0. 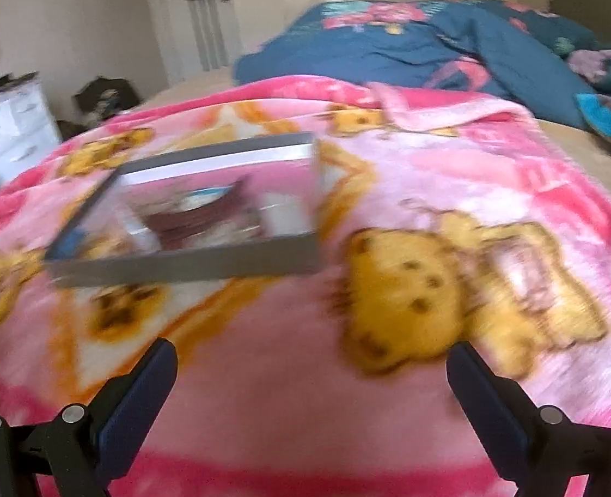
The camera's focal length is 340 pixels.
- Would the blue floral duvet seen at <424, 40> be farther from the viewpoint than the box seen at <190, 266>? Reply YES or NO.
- YES.
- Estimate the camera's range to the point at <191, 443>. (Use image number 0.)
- 6.4 inches.
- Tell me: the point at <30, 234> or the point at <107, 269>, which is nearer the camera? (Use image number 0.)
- The point at <107, 269>.
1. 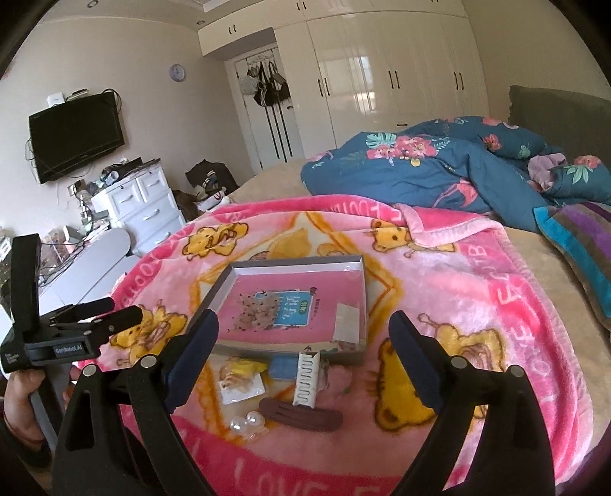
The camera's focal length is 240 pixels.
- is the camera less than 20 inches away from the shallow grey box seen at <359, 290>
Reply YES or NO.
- YES.
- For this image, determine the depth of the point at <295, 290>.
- 18.1 inches.
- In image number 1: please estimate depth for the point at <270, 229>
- 27.9 inches.
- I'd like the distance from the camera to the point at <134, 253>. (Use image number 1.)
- 47.8 inches.
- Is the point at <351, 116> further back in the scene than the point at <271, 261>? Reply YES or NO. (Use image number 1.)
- YES.
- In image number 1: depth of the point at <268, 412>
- 9.3 inches.
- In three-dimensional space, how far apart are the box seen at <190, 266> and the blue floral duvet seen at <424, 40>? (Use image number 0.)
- 23.2 inches.
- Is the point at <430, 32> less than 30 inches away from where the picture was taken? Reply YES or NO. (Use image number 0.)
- YES.
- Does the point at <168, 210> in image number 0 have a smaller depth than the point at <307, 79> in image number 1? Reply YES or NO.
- YES.
